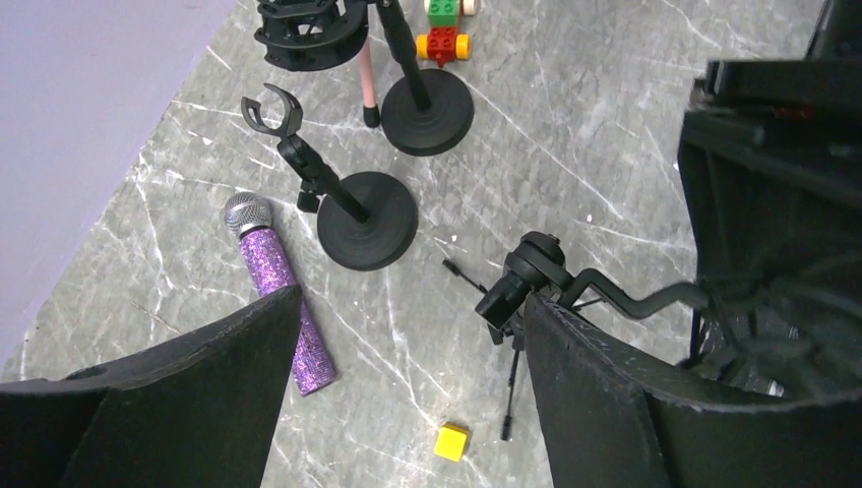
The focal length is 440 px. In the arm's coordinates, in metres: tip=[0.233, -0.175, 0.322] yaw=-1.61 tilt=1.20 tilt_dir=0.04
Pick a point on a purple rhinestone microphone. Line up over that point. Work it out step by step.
Purple rhinestone microphone: pixel (246, 207)
Where the gripper would land: (484, 354)
Error right in the image ≈ -0.253 m
Error up in the image ≈ 0.154 m
Image right, in the arm's axes = (cos(yaw), sin(yaw)) = (cos(-1.61), sin(-1.61)) = (-0.039, -0.999)
Image up, in the arm's axes = (-sin(yaw), cos(yaw)) = (0.999, -0.039)
Move = error right * image right + error up * image up = -0.253 * (-0.039, -0.999) + 0.154 * (0.999, -0.039) = (0.164, 0.247) m
Goal = tip + move = (0.233, -0.175) + (0.164, 0.247) = (0.397, 0.072) m
Length of the move = sqrt(0.164^2 + 0.247^2) = 0.296 m
Already lined up (within 0.02 m)? 0.296 >= 0.02, so no
